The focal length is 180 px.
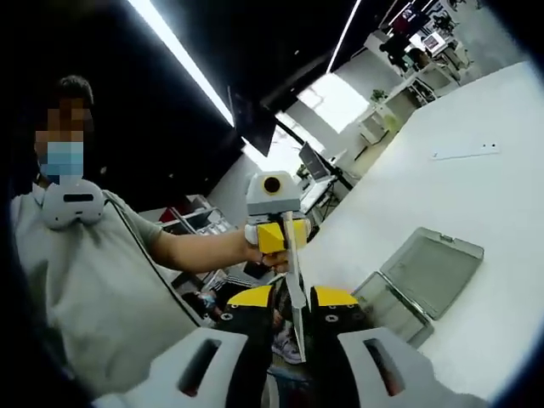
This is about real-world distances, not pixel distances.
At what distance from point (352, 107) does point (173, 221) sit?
5083 mm

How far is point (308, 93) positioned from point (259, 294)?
5.454m

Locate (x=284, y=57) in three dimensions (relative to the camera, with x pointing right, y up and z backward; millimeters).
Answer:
(-32, 3021, -2668)

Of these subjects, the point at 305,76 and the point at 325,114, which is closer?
the point at 305,76

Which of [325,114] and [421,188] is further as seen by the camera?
[325,114]

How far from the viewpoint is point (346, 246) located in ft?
1.767

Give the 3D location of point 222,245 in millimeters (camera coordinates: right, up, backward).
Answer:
(-129, -77, -344)

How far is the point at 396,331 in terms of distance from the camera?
186mm

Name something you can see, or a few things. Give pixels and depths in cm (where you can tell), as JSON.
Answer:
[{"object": "white table", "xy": [459, 196]}, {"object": "flat white strip", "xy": [463, 153]}, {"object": "grey translucent fixture box", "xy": [424, 280], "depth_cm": 19.9}, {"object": "divider", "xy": [295, 286]}, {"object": "grey shirt", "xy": [93, 290]}]

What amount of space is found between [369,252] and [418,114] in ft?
3.206

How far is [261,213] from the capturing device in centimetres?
26.0

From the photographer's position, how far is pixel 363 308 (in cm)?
29.0

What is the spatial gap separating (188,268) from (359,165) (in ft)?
14.416

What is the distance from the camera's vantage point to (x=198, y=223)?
2758 mm

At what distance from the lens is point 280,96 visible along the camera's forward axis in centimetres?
381.2

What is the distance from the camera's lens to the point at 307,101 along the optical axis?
4413 millimetres

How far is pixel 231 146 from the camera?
13.462 feet

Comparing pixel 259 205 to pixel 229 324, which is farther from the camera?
pixel 259 205
